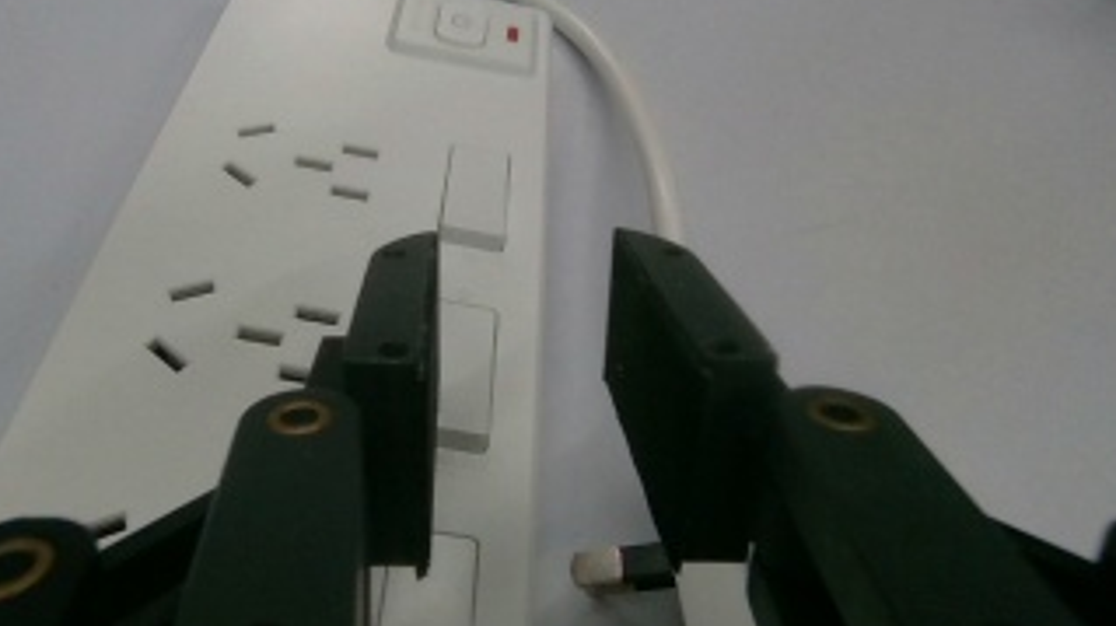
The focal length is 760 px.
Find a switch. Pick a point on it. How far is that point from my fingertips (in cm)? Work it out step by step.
Where the fingertips would meet: at (513, 302), depth ≈ 11.4 cm
Switch: at (477, 190), depth ≈ 16.5 cm
Forward = object depth - fingertip depth = 16.5 - 11.4 = 5.1 cm
Right of the fingertips ≈ -0.3 cm
Down from the fingertips ≈ -2.1 cm
Straight-line distance = √(forward² + right² + down²) = √(5.1² + (-0.3)² + (-2.1)²) = 5.5 cm
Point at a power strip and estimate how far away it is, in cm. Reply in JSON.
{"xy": [351, 138], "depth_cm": 17.0}
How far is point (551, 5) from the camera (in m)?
0.249
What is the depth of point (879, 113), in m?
0.251
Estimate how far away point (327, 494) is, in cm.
6.1
